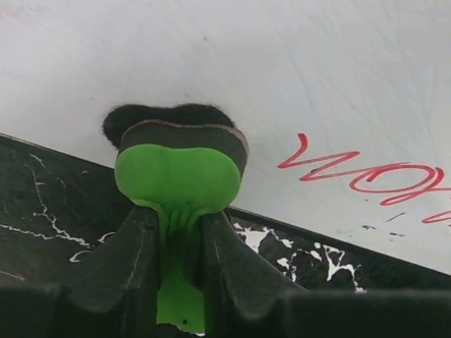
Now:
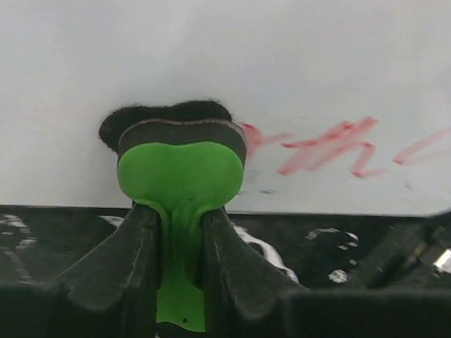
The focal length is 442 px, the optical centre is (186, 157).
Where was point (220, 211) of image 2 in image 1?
on the gripper
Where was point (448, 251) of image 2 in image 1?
out of view
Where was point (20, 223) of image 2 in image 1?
hidden
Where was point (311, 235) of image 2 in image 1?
hidden
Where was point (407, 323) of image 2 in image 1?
on the gripper
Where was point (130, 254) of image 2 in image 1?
on the gripper
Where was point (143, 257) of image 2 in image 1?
on the gripper
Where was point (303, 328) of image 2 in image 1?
on the gripper
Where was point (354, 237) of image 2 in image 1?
out of view
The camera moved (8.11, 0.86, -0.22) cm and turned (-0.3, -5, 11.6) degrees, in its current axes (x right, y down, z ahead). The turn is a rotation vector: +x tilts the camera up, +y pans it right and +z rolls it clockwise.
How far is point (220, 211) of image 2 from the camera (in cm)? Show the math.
Match in image 1: it moves with the camera, so can't triangulate
Estimated depth ≈ 12.7 cm
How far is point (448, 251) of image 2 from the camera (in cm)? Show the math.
Match in image 1: out of view, so can't triangulate
Estimated depth ≈ 20.6 cm
